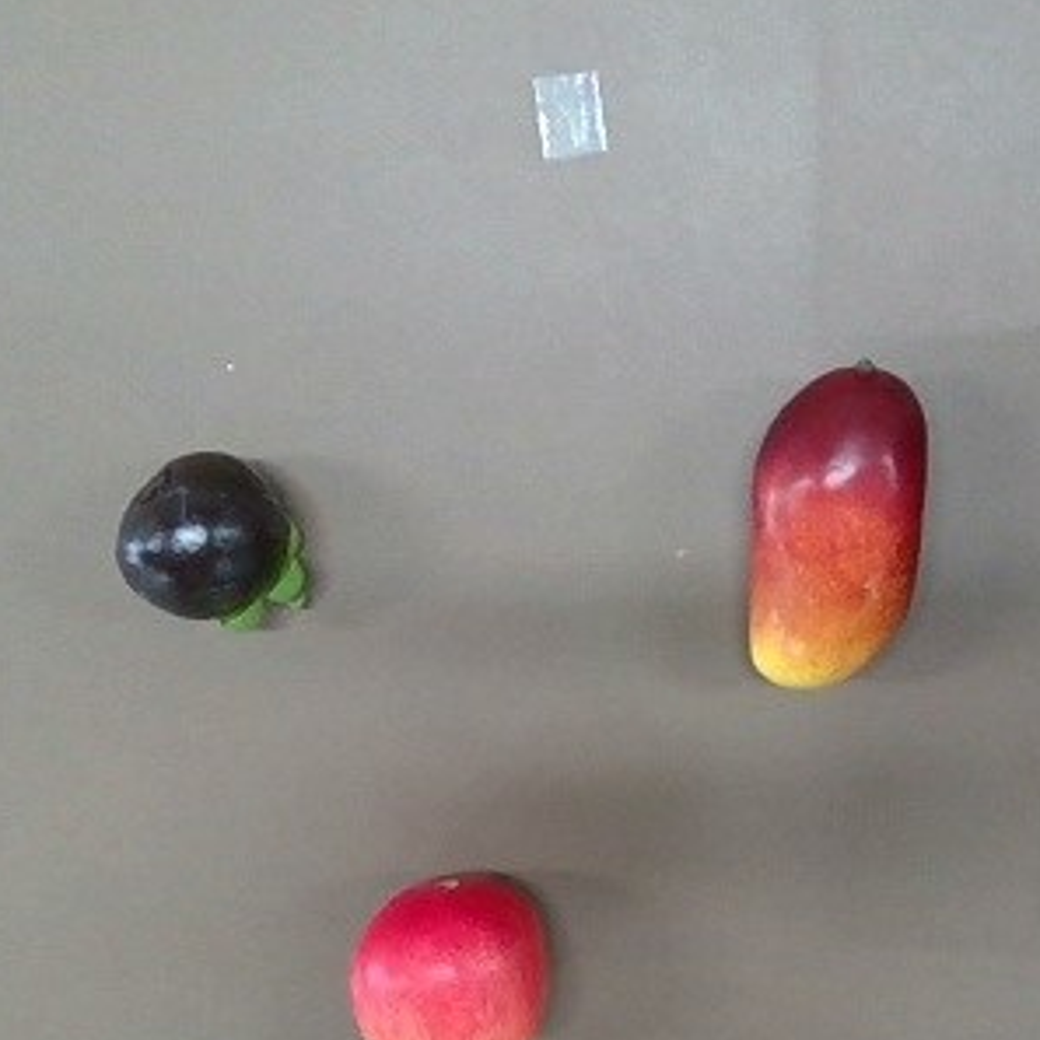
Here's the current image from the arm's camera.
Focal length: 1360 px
Prompt: Okay, and how long is the oval fruit near (x=842, y=449)?
Response: 11.4 cm

Prompt: Can I get the width of the oval fruit near (x=842, y=449)?
Response: 6.0 cm

Prompt: distance camera the oval fruit near (x=842, y=449)
Response: 47.5 cm

